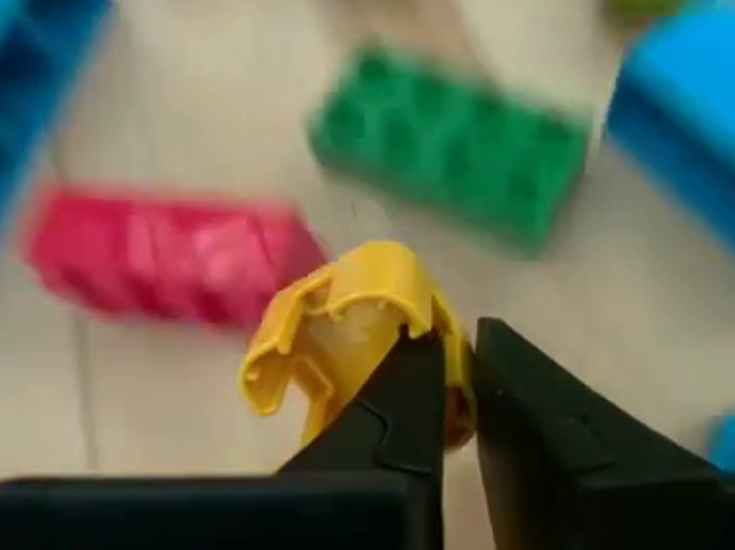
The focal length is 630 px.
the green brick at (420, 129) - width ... 3.3cm
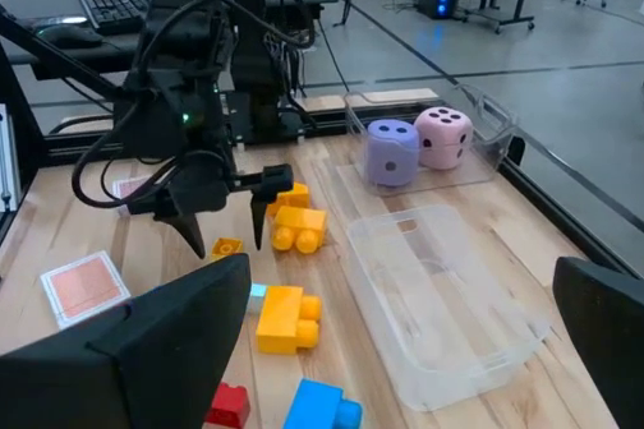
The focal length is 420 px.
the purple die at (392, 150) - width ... 7.9cm
